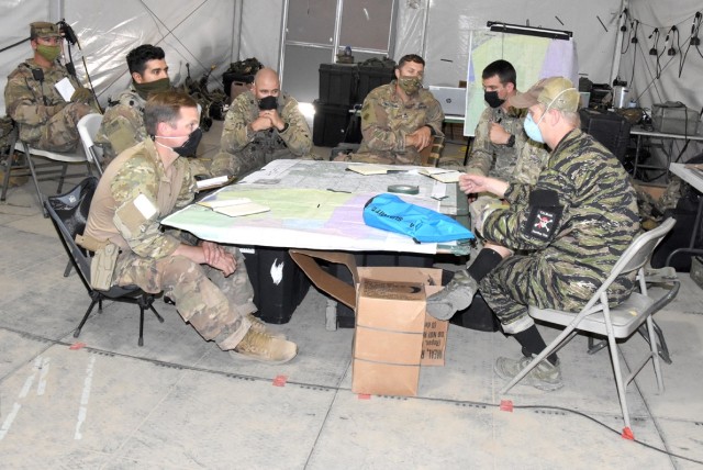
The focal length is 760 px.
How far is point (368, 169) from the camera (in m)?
4.95
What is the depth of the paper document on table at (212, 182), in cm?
429.3
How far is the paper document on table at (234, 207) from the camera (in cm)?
377.3
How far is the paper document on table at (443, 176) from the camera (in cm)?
485.4
